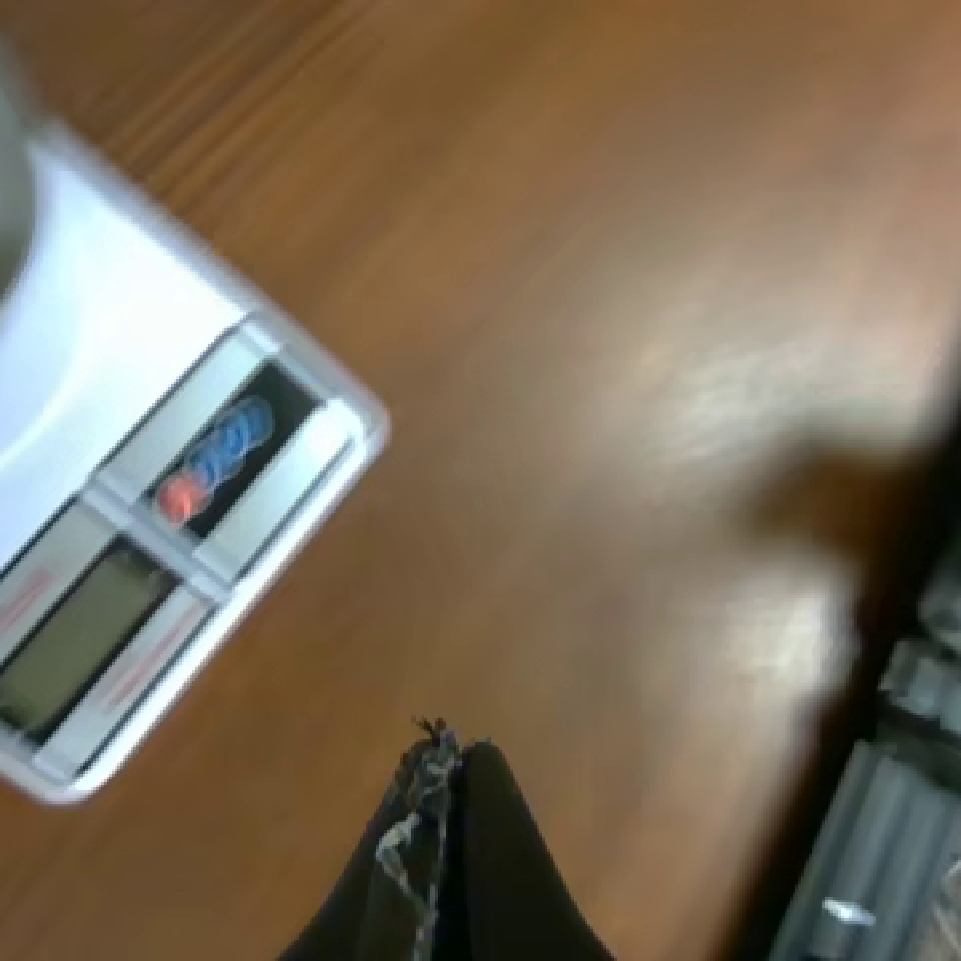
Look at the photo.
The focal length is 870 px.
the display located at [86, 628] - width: 0.022 meters.
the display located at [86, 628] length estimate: 0.060 meters.
